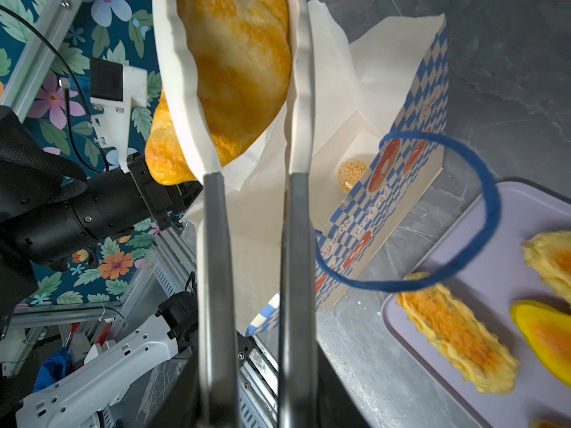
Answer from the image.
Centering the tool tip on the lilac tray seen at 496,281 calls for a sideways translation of 12.9 in right.
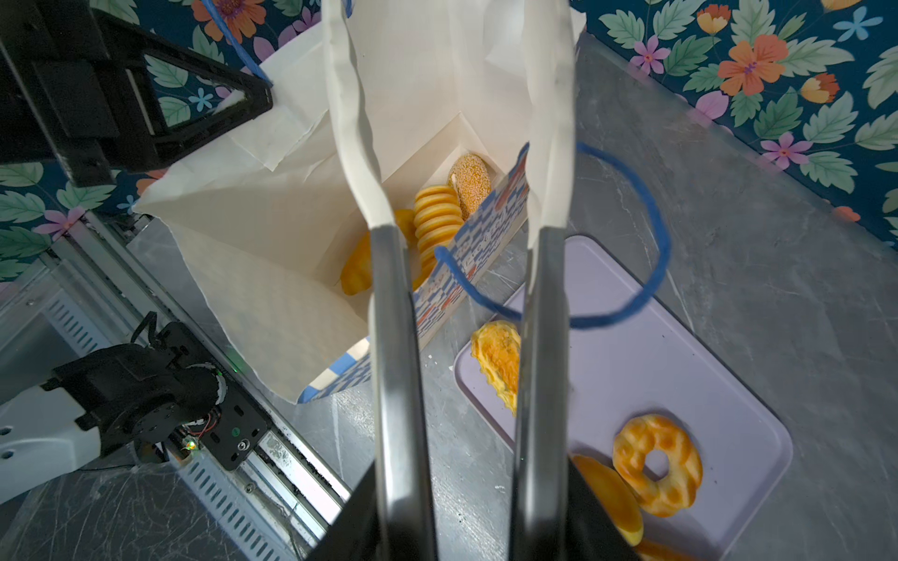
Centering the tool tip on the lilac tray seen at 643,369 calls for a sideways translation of 9.3 in right.
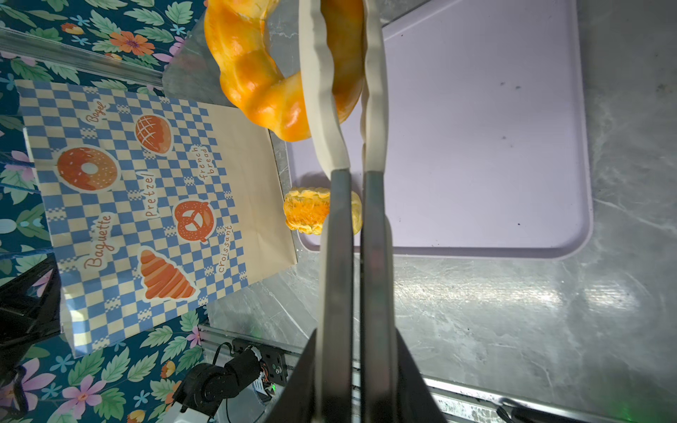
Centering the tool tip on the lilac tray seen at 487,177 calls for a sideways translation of 5.7 in right.
